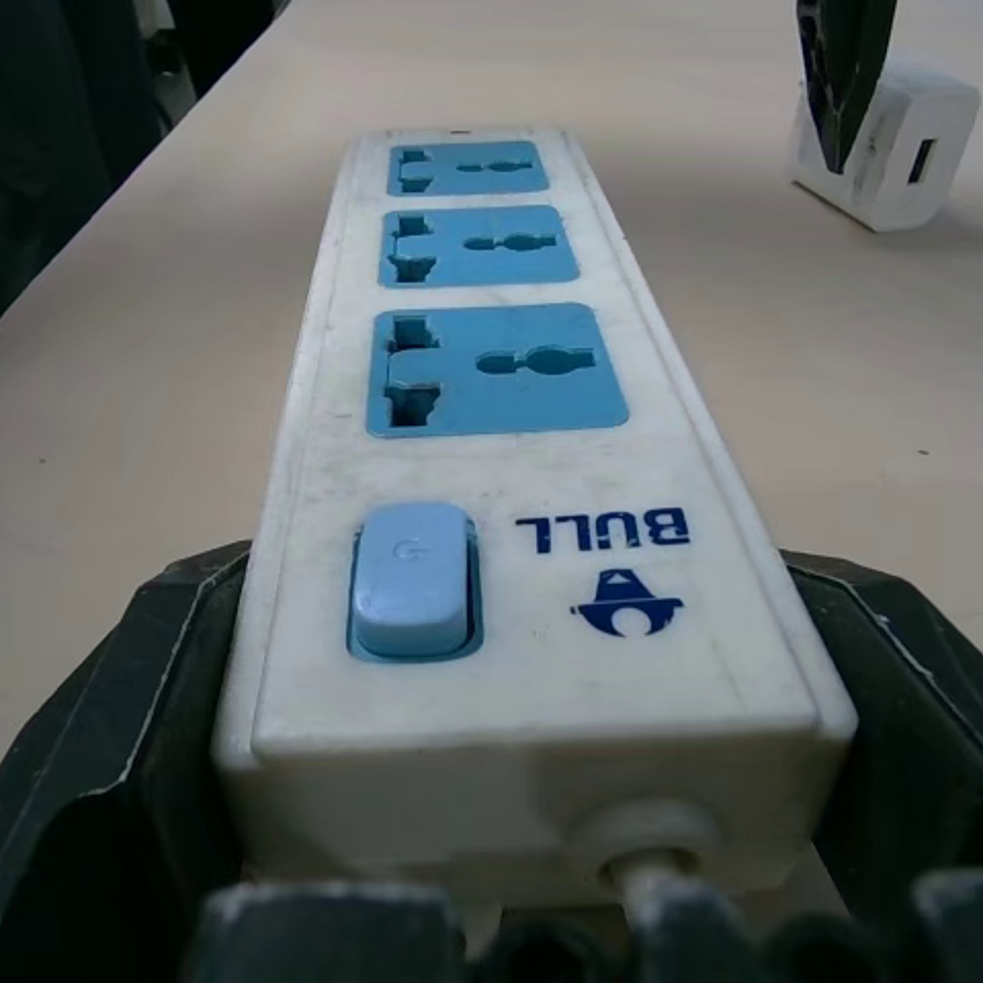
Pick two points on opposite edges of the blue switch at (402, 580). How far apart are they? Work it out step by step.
Real span ≈ 1.0 cm
Edge pixels: (353, 580), (469, 580)
Span in the image = 469 - 353 = 116 px
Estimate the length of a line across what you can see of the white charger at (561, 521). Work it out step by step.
Real span ≈ 5.1 cm
Edge pixels: (268, 487), (773, 547)
Span in the image = √((773 - 268)² + (547 - 487)²) = 509 px
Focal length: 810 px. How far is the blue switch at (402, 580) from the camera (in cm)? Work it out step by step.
Distance from the camera = focal length × real span / span in the image = 810 × 1.0 / 116 = 7.0 cm
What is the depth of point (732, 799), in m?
0.066
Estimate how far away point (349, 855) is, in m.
0.069
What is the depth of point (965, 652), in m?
0.064
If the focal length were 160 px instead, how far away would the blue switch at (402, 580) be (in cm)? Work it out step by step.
Distance from the camera = focal length × real span / span in the image = 160 × 1.0 / 116 = 1.4 cm
